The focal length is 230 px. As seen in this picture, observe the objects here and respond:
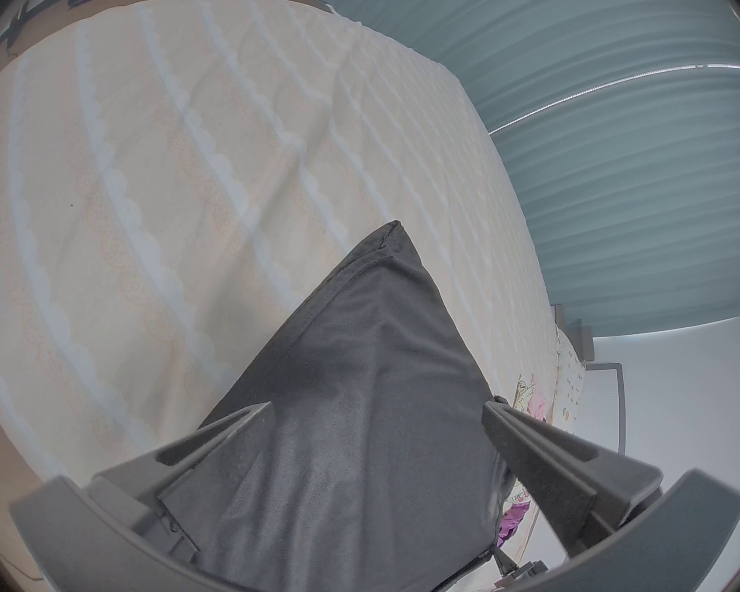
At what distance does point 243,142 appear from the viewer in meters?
0.16

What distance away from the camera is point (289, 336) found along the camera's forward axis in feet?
0.55

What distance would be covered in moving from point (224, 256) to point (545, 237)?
5.599ft

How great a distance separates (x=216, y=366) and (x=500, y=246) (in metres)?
0.65

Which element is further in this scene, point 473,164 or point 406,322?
point 473,164

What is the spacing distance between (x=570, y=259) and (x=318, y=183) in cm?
173.5

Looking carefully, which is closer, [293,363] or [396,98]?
[293,363]

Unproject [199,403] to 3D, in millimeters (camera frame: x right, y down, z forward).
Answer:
(-112, 70, 122)

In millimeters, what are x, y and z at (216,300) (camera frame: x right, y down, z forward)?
(-104, 3, 139)

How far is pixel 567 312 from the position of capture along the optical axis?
145.8 centimetres

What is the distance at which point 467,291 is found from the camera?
14.83 inches

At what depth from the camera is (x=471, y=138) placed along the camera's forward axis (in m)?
0.61

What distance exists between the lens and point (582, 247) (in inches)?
44.20

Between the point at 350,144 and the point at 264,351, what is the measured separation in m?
0.25

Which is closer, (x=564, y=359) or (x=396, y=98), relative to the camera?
(x=396, y=98)

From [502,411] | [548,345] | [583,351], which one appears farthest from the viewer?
[583,351]

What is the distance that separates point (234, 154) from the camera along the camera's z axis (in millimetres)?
156

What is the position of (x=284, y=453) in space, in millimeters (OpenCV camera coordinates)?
(-65, 118, 147)

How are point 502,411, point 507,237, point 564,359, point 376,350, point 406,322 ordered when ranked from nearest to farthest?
point 502,411 → point 376,350 → point 406,322 → point 507,237 → point 564,359

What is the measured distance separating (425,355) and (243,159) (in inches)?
10.64

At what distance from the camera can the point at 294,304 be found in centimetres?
18.0

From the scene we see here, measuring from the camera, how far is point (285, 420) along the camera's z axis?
154mm

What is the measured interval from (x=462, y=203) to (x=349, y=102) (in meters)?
0.29
